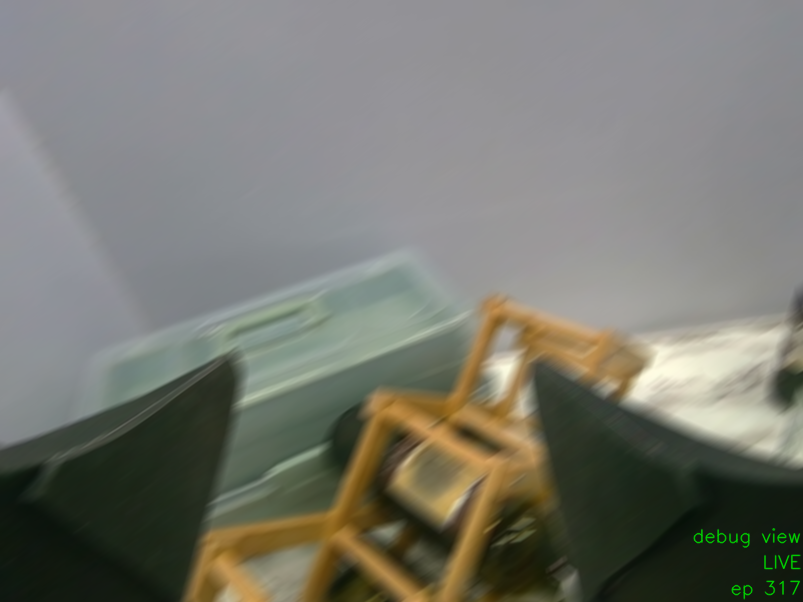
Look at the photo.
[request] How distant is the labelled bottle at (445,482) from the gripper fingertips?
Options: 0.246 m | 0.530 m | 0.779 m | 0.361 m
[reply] 0.246 m
